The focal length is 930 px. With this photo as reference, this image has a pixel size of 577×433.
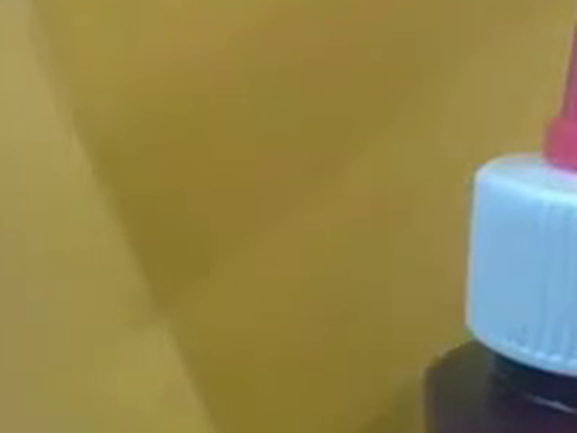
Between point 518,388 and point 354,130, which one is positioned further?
point 354,130

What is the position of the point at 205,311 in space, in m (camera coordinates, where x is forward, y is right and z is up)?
(0.167, -0.014, -0.017)

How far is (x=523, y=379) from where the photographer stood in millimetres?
73

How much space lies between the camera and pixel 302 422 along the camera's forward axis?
0.538 ft

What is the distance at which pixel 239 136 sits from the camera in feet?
0.55

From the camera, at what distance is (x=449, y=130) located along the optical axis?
0.16 meters

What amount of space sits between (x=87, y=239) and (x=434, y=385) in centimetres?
10.2

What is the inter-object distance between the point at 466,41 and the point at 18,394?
3.87 inches

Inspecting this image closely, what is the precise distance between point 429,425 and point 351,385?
8.6 centimetres

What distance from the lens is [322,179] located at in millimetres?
166

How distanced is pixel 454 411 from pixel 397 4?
10.5 cm

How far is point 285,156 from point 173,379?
0.04 metres

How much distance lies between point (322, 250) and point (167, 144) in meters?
0.03

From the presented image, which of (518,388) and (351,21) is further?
(351,21)

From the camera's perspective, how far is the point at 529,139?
0.530 feet

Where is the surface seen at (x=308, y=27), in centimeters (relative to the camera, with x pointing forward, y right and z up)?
(16.7, 0.4, 3.2)

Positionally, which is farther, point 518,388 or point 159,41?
point 159,41

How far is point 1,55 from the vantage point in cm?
17.3

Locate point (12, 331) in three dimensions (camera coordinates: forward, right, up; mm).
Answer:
(171, -46, -20)

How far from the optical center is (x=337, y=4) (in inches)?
6.57

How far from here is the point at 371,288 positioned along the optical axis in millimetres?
164
